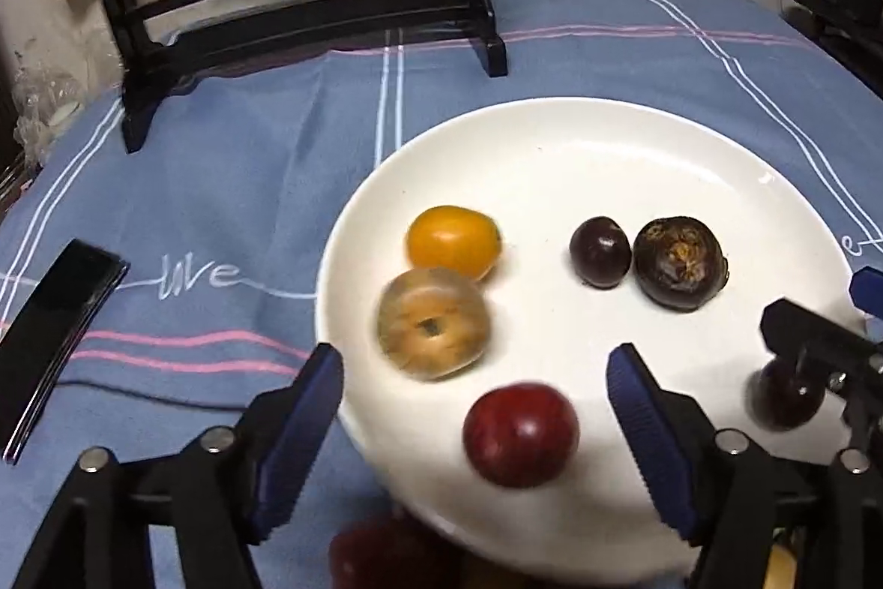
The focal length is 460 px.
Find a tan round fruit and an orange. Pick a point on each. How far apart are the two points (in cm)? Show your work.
Tan round fruit: pixel (433, 316), depth: about 16.9 cm
Orange: pixel (454, 238), depth: about 18.9 cm
Offset across the image: about 3.0 cm
Depth offset = 18.9 - 16.9 = 2.0 cm
Distance = sqrt(offset across the image^2 + depth offset^2) = sqrt(3.0^2 + 2.0^2) = 3.6 cm
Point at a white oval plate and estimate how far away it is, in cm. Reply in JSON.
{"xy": [541, 163], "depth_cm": 26.3}
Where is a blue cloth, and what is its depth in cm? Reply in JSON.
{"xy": [220, 217], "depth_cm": 24.9}
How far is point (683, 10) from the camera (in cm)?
44.3
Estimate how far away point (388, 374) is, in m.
0.174
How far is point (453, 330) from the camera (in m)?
0.167
